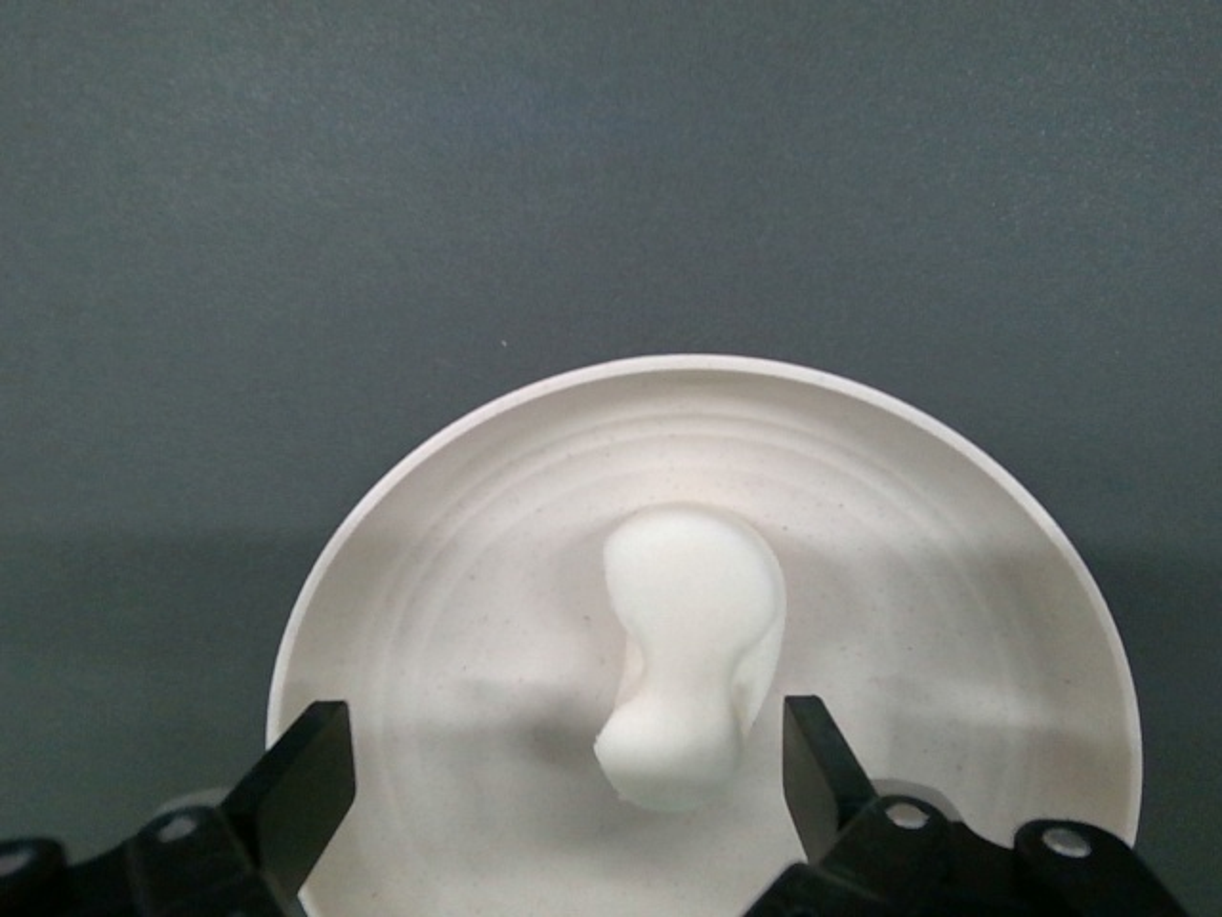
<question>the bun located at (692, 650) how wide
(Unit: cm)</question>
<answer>3.7 centimeters.</answer>
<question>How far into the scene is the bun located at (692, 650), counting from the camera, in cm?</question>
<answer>17.7 centimeters.</answer>
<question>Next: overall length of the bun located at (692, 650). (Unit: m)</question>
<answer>0.075 meters.</answer>
